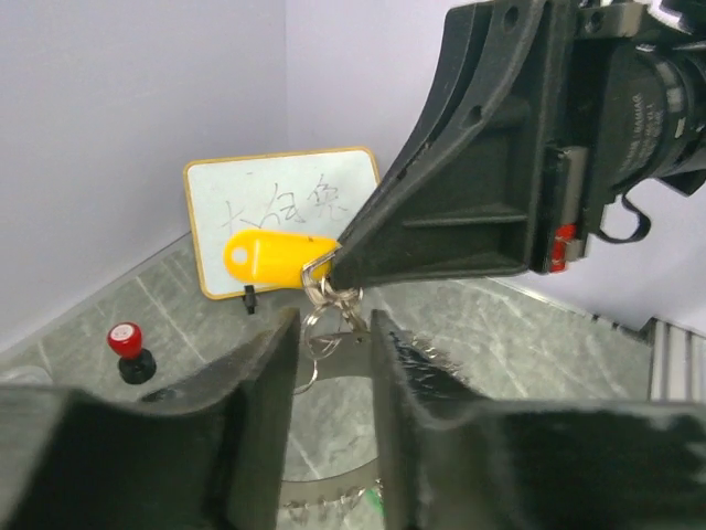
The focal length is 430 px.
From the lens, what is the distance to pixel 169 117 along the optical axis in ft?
2.048

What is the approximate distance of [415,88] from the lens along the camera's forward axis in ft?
2.204

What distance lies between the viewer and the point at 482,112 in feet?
0.485

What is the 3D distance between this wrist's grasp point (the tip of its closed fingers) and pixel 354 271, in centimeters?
2.7

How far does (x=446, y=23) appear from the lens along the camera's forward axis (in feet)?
0.581

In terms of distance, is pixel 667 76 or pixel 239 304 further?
pixel 239 304

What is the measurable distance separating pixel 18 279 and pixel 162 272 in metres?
0.181

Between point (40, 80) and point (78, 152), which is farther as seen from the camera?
point (78, 152)

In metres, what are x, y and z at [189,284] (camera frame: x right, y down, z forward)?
(-0.246, 0.025, 0.652)

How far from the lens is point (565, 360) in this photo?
0.597 metres

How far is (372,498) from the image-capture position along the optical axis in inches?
17.44

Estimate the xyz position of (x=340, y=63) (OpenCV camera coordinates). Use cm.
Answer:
(-1.9, -34.0, 71.6)

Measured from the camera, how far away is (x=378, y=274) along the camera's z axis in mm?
174

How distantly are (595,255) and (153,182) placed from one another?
686 millimetres

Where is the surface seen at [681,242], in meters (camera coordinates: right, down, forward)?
(0.455, -0.035, 0.590)

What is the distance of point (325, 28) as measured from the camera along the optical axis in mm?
696

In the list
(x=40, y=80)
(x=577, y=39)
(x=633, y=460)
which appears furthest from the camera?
(x=40, y=80)

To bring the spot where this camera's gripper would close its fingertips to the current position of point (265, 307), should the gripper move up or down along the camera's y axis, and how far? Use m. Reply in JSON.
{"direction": "down", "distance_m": 0.039}

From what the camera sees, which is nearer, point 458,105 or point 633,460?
point 633,460

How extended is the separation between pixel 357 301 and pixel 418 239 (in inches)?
1.42

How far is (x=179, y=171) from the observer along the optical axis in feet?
2.240

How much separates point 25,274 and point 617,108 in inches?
25.38

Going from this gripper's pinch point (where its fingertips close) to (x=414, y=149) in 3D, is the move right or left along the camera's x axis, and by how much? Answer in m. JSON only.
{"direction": "right", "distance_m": 0.024}

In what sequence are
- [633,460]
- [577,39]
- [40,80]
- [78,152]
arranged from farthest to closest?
[78,152]
[40,80]
[577,39]
[633,460]

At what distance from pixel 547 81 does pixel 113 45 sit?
21.75 inches

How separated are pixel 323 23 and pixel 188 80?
23.9 cm

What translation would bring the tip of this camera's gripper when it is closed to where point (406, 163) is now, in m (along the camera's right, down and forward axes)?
(0.021, -0.060, 0.024)
